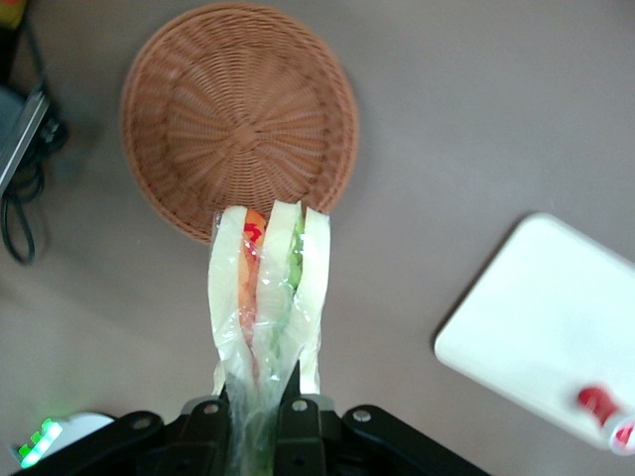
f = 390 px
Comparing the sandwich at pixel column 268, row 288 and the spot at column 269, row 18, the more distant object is the spot at column 269, row 18.
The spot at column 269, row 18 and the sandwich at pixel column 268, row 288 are 398 millimeters apart.
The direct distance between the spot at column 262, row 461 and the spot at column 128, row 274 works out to 558 millimeters.
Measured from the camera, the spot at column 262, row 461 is 112 millimeters away.
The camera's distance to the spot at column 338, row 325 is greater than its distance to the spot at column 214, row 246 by 448 millimeters.
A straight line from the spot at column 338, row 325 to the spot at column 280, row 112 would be 327 millimeters long.
